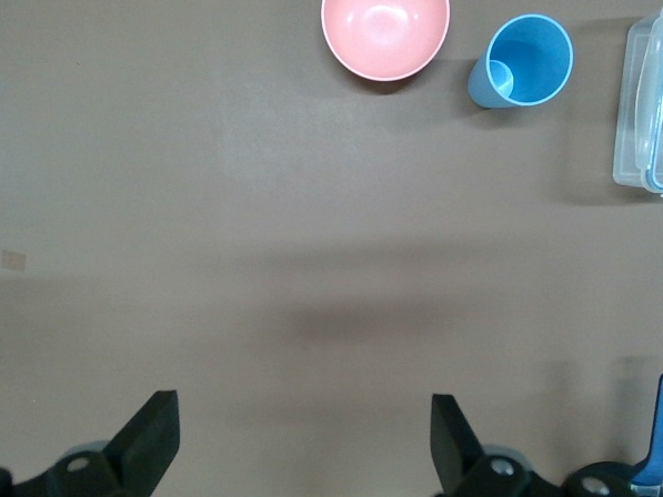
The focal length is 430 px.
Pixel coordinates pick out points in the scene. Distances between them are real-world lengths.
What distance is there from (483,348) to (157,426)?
19.95 inches

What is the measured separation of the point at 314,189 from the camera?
530mm

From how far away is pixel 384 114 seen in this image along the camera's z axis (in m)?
0.515

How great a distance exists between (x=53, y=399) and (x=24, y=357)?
68 millimetres

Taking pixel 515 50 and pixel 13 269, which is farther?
pixel 13 269

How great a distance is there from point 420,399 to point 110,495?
53.5 cm

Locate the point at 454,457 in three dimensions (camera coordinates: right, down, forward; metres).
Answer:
(0.034, 0.058, 0.118)

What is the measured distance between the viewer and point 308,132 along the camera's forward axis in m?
0.519

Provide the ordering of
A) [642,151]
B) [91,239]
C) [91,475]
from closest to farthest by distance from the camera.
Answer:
[91,475] < [642,151] < [91,239]

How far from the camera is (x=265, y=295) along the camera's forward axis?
55.3cm

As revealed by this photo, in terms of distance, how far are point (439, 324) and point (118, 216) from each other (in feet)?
1.412

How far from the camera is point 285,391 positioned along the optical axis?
576 mm

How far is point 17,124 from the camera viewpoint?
0.520 meters

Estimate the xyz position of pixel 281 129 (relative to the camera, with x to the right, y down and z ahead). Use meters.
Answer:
(-0.060, -0.144, 0.518)

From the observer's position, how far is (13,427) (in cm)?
58.8

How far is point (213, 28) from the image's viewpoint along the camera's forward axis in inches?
19.69

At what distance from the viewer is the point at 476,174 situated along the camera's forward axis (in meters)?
0.526

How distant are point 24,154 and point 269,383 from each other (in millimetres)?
418

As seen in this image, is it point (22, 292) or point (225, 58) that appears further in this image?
point (22, 292)

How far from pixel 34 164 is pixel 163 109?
0.176m

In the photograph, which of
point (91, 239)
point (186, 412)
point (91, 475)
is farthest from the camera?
point (186, 412)

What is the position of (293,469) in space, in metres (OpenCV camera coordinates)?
(-0.052, 0.308, 0.596)

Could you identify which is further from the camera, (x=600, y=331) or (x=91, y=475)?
(x=600, y=331)
